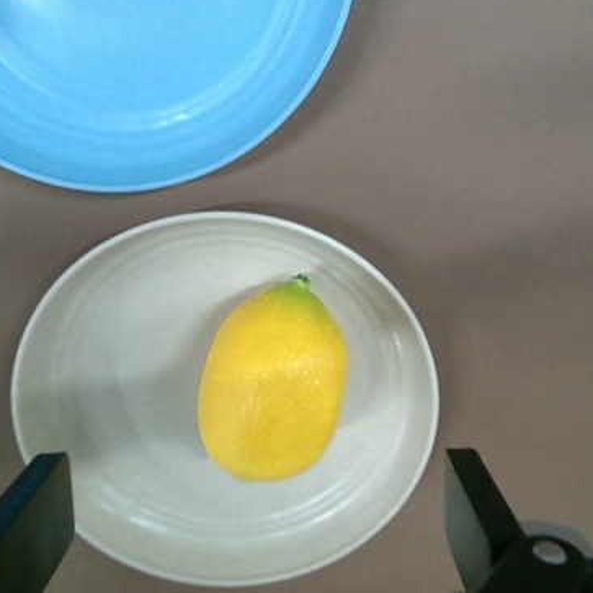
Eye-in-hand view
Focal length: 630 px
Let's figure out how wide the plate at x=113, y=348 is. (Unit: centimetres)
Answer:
19.2 centimetres
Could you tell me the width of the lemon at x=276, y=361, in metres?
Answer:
0.058 metres
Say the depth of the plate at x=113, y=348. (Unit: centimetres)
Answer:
29.7 centimetres
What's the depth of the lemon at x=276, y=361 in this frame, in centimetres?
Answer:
24.9 centimetres
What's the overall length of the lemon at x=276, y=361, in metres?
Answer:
0.082 metres
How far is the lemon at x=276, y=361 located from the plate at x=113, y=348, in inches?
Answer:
3.6 inches
